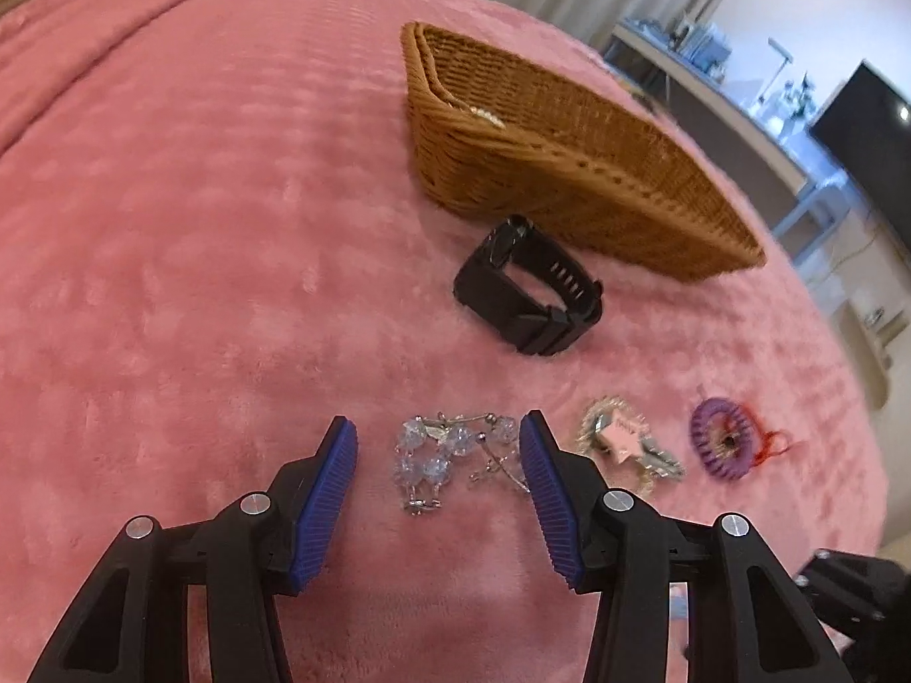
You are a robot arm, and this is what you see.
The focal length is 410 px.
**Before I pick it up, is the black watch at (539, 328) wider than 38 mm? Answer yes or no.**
yes

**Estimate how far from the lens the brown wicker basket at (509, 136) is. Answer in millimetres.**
153 mm

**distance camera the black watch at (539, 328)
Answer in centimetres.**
16.1 cm

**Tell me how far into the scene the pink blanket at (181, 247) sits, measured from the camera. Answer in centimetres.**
13.7 cm

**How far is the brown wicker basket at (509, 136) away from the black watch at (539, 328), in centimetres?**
7.9 cm

